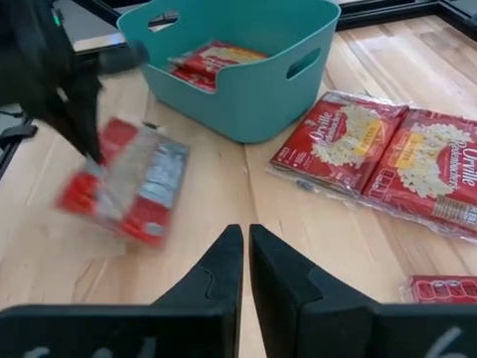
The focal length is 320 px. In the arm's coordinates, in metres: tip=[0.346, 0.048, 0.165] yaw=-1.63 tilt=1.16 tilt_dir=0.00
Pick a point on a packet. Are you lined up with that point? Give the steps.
Packet: pixel (434, 182)
Going straight down, the gripper lands: below the image
Error right in the image ≈ 0.179 m
Error up in the image ≈ 0.154 m
Image right, in the arm's axes = (cos(yaw), sin(yaw)) = (cos(-1.63), sin(-1.63)) = (-0.059, -0.998)
Image up, in the arm's axes = (-sin(yaw), cos(yaw)) = (0.998, -0.059)
Move = error right × image right + error up × image up = 0.179 × (-0.059, -0.998) + 0.154 × (0.998, -0.059) = (0.143, -0.188) m
Goal = tip + move = (0.346, 0.048) + (0.143, -0.188) = (0.489, -0.140) m
Distance to move = √(0.143² + (-0.188)²) = 0.236 m
Lined up (within 0.02 m)? 0.236 ≥ 0.02, so no
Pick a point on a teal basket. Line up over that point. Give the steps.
Teal basket: pixel (264, 93)
Going straight down, the gripper lands: below the image
Error right in the image ≈ 0.029 m
Error up in the image ≈ 0.245 m
Image right, in the arm's axes = (cos(yaw), sin(yaw)) = (cos(-1.63), sin(-1.63)) = (-0.059, -0.998)
Image up, in the arm's axes = (-sin(yaw), cos(yaw)) = (0.998, -0.059)
Move = error right × image right + error up × image up = 0.029 × (-0.059, -0.998) + 0.245 × (0.998, -0.059) = (0.243, -0.043) m
Goal = tip + move = (0.346, 0.048) + (0.243, -0.043) = (0.589, 0.005) m
Distance to move = √(0.243² + (-0.043)²) = 0.247 m
Lined up before the move (within 0.02 m)? 0.247 ≥ 0.02, so no
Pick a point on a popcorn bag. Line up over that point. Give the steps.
Popcorn bag: pixel (121, 192)
Going straight down, the gripper lands: below the image
Error right in the image ≈ -0.124 m
Error up in the image ≈ 0.156 m
Image right, in the arm's axes = (cos(yaw), sin(yaw)) = (cos(-1.63), sin(-1.63)) = (-0.059, -0.998)
Image up, in the arm's axes = (-sin(yaw), cos(yaw)) = (0.998, -0.059)
Move = error right × image right + error up × image up = -0.124 × (-0.059, -0.998) + 0.156 × (0.998, -0.059) = (0.163, 0.115) m
Goal = tip + move = (0.346, 0.048) + (0.163, 0.115) = (0.509, 0.163) m
Distance to move = √(0.163² + 0.115²) = 0.199 m
Lined up before the move (within 0.02 m)? 0.199 ≥ 0.02, so no
